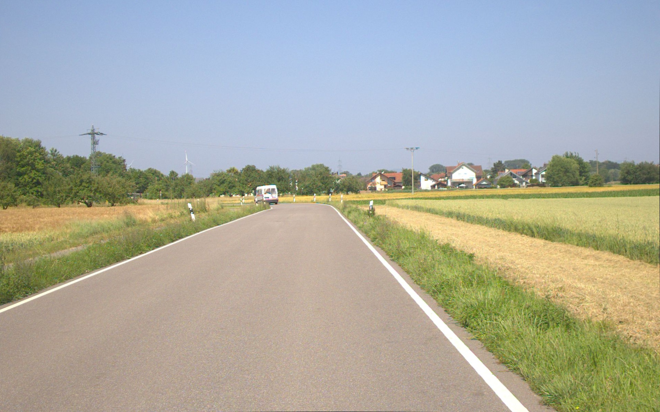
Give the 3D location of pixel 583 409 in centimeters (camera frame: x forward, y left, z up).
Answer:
(777, -169, -136)

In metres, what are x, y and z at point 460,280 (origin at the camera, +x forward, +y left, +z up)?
(16.05, -1.81, -1.07)

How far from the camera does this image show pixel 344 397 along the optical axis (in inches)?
336

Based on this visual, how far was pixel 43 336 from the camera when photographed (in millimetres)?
12467

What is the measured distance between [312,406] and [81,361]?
3105 millimetres

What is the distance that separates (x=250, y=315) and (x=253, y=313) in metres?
0.07

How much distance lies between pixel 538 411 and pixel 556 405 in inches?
5.5

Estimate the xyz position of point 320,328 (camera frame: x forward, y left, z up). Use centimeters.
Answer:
(1246, 8, -133)

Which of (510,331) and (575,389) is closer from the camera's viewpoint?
(575,389)

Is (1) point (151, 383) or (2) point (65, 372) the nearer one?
(1) point (151, 383)

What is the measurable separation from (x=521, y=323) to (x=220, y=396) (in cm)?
386

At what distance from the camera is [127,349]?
11045 millimetres

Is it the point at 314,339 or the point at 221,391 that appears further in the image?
the point at 314,339

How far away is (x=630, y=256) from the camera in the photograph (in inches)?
1161

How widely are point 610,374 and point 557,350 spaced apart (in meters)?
0.93

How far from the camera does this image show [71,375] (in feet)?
31.5

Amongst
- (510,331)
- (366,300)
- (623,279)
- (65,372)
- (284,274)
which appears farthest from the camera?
(623,279)

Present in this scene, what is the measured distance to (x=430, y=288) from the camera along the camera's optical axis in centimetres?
1738

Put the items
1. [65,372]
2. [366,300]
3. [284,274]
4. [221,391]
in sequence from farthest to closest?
[284,274]
[366,300]
[65,372]
[221,391]

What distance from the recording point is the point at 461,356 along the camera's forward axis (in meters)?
10.6

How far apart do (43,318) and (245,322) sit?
289 centimetres

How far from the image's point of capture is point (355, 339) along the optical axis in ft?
38.5

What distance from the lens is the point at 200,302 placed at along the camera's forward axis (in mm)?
15411
